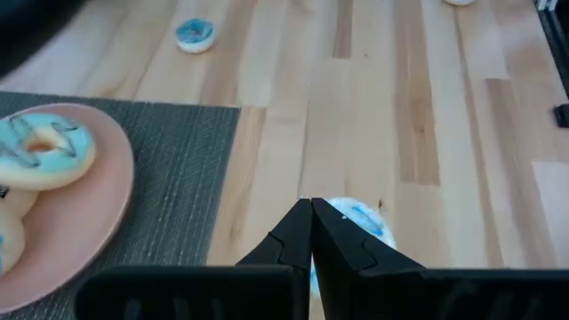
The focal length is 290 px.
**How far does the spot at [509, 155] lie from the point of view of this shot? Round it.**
It's about 28cm away.

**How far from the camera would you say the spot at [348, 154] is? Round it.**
Roughly 29cm from the viewpoint.

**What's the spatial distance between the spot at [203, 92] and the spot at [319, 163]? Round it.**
Just about 16cm.

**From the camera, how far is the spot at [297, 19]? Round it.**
Estimated at 38cm.

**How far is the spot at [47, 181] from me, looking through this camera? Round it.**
Close to 24cm.

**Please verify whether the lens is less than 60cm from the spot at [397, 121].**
yes

